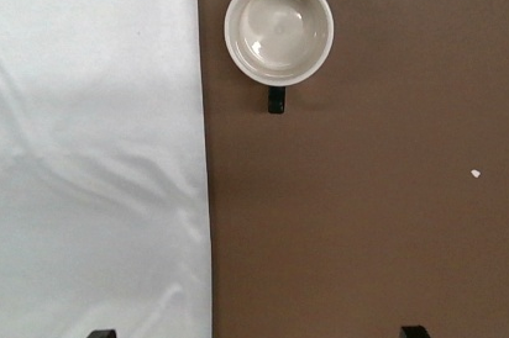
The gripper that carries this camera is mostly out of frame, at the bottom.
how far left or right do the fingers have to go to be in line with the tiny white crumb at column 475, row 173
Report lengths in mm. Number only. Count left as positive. -220
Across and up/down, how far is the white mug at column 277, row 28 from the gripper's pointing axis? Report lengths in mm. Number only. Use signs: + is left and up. 1, 157
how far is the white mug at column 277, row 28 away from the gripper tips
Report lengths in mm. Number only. 383
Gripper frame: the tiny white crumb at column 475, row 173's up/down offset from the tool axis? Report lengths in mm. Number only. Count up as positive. 3
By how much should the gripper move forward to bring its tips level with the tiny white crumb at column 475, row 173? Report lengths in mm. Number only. 373
